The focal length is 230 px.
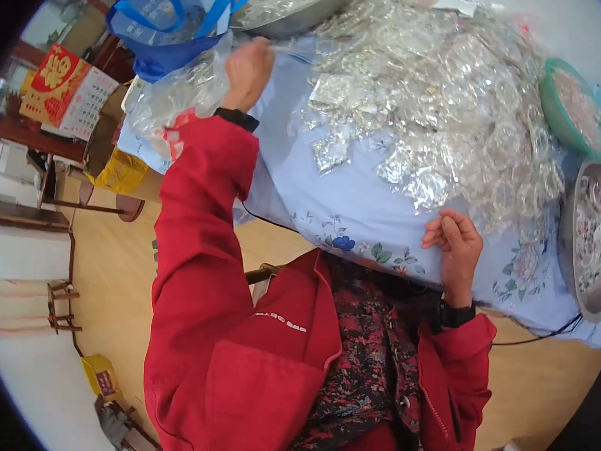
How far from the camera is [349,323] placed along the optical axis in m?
0.26

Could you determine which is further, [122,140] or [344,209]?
[122,140]

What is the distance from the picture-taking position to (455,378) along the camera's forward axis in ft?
0.75

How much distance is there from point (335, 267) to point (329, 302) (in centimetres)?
23.0

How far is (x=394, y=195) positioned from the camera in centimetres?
35.3

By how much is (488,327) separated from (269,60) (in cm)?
55.3

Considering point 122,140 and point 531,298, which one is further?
point 122,140

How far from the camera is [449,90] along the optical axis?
264 mm

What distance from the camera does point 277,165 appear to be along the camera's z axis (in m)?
0.41

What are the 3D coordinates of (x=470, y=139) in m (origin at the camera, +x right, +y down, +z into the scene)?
(0.258, -0.134, 0.270)

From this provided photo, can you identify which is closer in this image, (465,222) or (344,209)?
(465,222)

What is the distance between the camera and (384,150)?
366mm

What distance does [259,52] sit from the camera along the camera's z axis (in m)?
0.28

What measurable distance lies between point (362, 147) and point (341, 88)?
0.379 ft

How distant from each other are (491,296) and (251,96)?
1.699ft

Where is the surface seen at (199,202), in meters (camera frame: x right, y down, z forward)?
(-0.135, -0.030, 0.290)

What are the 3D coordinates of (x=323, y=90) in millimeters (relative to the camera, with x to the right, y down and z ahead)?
(35, -242, 367)

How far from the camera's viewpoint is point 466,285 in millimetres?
264

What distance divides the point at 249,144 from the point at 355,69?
0.24 meters

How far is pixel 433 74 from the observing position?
0.29 metres

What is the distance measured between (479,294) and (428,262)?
12.6 cm
